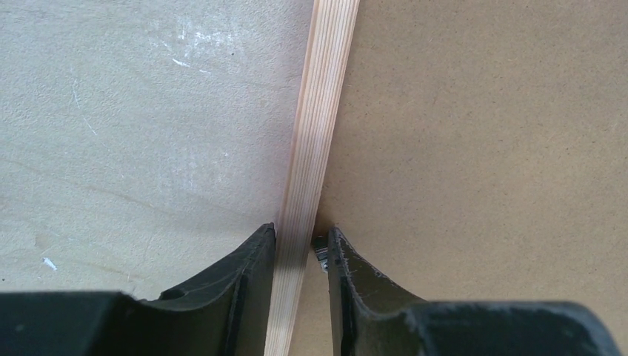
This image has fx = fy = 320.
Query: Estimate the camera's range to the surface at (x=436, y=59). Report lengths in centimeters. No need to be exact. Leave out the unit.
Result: 13
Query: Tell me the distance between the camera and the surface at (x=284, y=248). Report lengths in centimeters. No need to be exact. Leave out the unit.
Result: 16
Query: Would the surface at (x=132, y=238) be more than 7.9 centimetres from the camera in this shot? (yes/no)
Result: yes
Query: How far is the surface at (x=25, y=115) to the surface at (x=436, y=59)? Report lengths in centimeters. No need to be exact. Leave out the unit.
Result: 17
